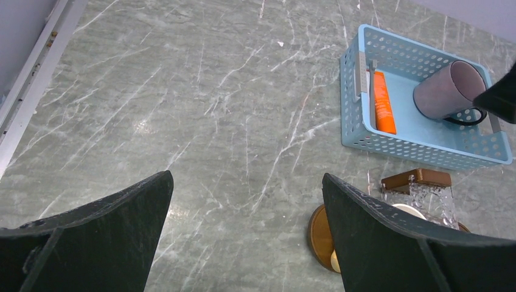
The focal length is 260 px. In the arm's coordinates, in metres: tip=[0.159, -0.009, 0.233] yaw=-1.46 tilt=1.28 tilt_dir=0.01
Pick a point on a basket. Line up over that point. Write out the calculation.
Basket: at (450, 153)
Where the gripper would land: (200, 220)
Offset right in the picture: about 0.382 m
Offset up in the picture: about 0.110 m
Picture right, in the arm's axes = (cos(yaw), sin(yaw)) = (cos(-1.46), sin(-1.46)) = (0.111, -0.994)
Picture up, in the arm's axes = (-sin(yaw), cos(yaw)) = (0.994, 0.111)
Move = offset right * picture right + offset up * picture up = 0.382 * (0.111, -0.994) + 0.110 * (0.994, 0.111) = (0.152, -0.367) m
Goal = tip + move = (0.159, -0.009) + (0.152, -0.367) = (0.311, -0.376) m
Distance to move = sqrt(0.152^2 + (-0.367)^2) = 0.397 m
Lined up before moving (within 0.02 m)? 0.397 >= 0.02, so no
